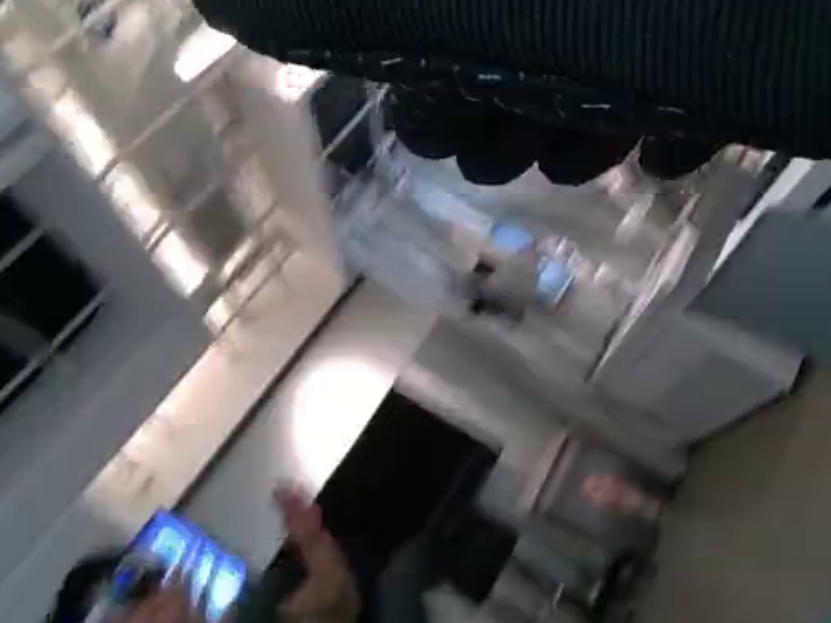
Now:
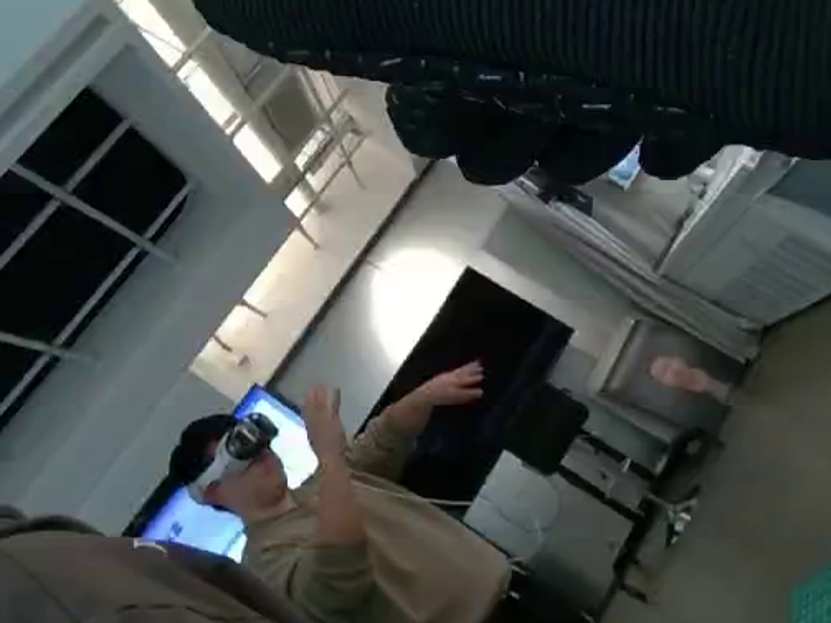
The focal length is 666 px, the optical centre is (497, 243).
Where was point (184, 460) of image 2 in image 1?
[67, 602]
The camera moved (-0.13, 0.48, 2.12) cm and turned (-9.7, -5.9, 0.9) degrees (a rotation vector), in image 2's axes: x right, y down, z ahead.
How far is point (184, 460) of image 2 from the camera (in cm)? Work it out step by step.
Match in image 1: (67, 602)
Lens distortion: small
With the camera's turn undone = (67, 602) rotated by (9.7, 5.9, -0.9) degrees = (188, 458)
Disparity in x = 188 - 184 = 4 px, too small to triangulate
Depth by eye ≈ 128.9 cm
